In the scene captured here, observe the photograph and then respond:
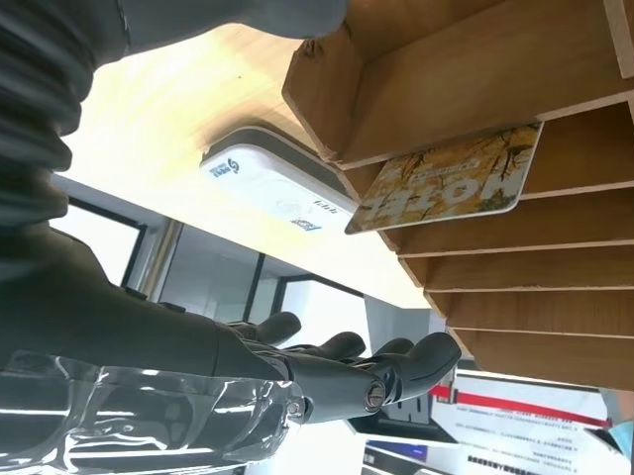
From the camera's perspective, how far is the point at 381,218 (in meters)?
0.123

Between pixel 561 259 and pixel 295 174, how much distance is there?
0.193 metres

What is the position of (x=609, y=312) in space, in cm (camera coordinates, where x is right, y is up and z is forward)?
(11.8, -3.0, 16.1)

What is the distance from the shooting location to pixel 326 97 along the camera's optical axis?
164 millimetres

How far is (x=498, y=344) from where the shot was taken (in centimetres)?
21.2

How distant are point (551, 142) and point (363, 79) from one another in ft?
0.264

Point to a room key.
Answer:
(445, 180)

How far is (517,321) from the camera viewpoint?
18.6 cm

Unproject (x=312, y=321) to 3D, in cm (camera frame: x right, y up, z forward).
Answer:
(-2.9, -73.1, 373.6)

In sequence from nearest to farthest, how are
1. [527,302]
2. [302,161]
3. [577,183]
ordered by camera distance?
[577,183], [527,302], [302,161]

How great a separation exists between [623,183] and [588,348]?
0.104 meters

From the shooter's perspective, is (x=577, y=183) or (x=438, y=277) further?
(x=438, y=277)

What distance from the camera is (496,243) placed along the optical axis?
0.157m

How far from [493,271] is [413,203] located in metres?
0.080

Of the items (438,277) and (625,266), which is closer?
(625,266)

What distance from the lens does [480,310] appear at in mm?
199

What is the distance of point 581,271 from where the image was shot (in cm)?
15.3

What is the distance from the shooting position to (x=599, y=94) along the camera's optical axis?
0.332ft
